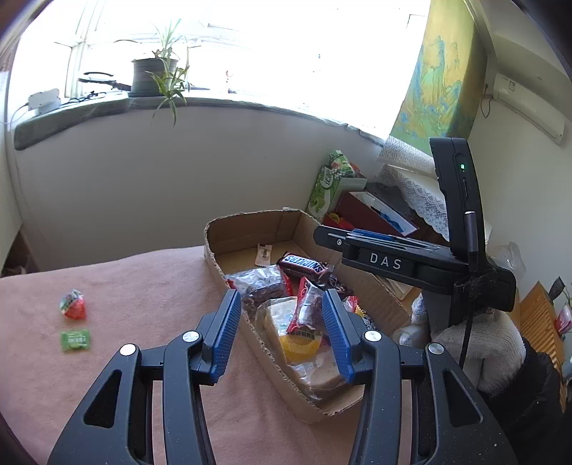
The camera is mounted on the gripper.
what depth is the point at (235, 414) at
approximately 15.6 centimeters
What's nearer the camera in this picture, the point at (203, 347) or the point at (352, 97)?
the point at (203, 347)
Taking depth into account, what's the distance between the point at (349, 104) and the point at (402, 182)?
approximately 103.7 centimeters
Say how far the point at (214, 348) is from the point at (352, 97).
approximately 204.1 centimeters
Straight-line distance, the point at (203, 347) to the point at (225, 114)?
approximately 64.6 centimeters
